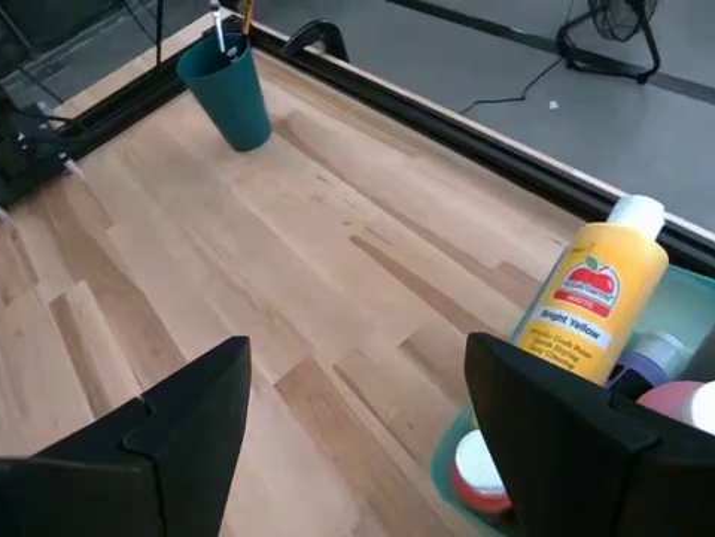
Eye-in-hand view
What is the distance between the camera and the yellow bottle located at (595, 299), in meters? Number only.
=> 0.264
Let me know the depth of the cup located at (225, 90). In meters, please. Number only.
=> 0.483
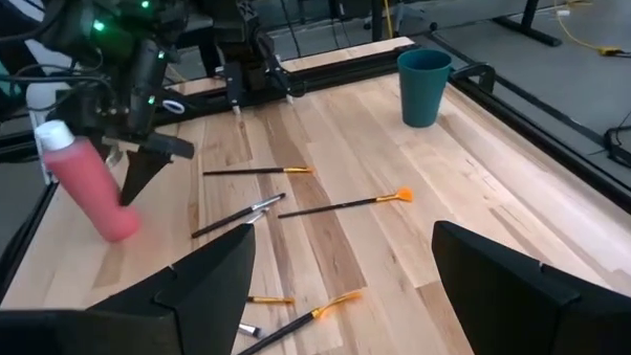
What is the distance between the camera and the pink paint bottle located at (86, 184), in meters? Number only.
=> 0.394
Let me know the depth of pixel (318, 83). In meters, please. Number only.
=> 0.703
